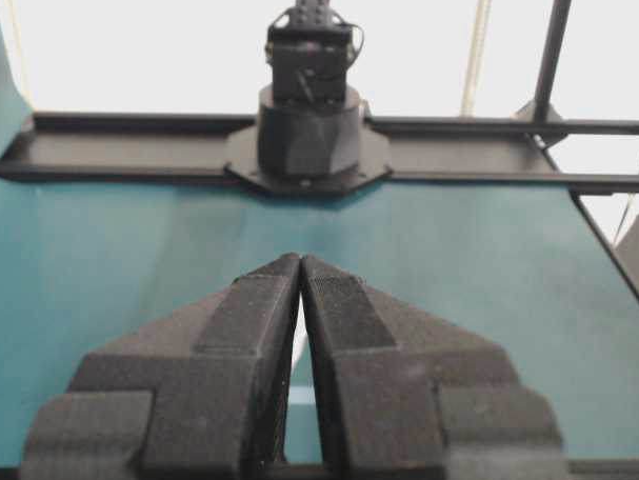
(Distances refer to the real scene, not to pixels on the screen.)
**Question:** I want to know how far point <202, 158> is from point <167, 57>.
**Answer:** 80cm

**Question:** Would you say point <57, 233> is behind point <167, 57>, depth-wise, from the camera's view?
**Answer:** no

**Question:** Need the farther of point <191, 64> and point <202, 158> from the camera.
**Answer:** point <191, 64>

